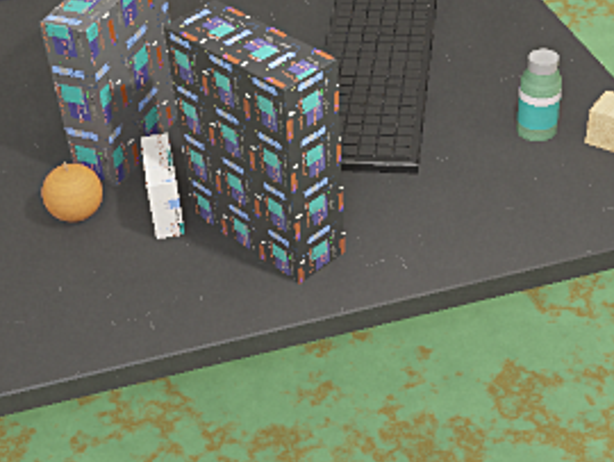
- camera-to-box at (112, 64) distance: 44.6 inches
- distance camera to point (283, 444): 66.8 inches
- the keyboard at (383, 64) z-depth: 52.1 inches
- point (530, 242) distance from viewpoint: 43.3 inches
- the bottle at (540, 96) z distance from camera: 46.6 inches
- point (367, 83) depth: 51.0 inches
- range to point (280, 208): 40.3 inches
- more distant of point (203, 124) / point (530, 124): Point (530, 124)
